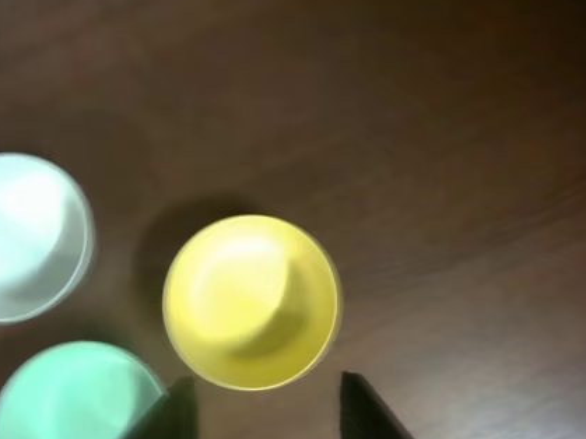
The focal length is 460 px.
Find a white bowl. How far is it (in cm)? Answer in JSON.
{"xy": [4, 229], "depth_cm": 35.8}
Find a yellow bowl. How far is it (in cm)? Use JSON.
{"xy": [251, 295], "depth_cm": 35.9}
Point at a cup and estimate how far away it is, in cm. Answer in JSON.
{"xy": [83, 389], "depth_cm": 34.4}
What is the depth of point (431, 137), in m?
0.38
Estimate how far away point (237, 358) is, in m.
0.35
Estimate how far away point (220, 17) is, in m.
0.40
